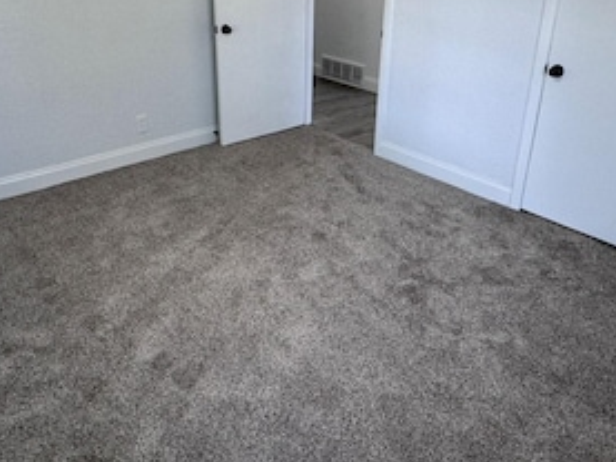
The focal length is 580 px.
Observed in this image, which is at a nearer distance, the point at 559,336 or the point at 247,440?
the point at 247,440

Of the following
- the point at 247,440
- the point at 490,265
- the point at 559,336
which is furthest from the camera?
the point at 490,265

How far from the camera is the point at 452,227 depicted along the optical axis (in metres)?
3.14

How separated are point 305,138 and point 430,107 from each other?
1.06 meters

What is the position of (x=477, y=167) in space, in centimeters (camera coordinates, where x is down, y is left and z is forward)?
(-40, -102, 345)

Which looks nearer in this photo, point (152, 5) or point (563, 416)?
point (563, 416)

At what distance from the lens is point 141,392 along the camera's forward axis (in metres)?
2.13

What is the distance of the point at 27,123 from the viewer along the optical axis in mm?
3277

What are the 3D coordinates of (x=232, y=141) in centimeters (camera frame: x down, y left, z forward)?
(-67, 54, 412)

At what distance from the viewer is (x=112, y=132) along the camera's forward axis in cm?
364

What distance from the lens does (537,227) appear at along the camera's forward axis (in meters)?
3.16

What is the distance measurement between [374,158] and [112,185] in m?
1.71

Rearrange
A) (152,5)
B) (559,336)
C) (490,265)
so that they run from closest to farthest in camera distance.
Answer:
(559,336)
(490,265)
(152,5)

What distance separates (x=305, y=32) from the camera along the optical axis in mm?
4124

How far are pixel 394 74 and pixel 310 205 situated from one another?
3.45 ft

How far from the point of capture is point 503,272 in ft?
9.17

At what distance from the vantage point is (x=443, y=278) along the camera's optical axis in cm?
274

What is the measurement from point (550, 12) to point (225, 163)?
2.15m

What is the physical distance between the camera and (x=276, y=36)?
3980 mm

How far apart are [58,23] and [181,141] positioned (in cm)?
112

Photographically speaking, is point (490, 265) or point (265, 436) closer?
point (265, 436)

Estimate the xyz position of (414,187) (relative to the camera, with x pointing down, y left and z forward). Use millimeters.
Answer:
(-293, -662, 3563)

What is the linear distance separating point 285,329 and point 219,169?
1619 millimetres
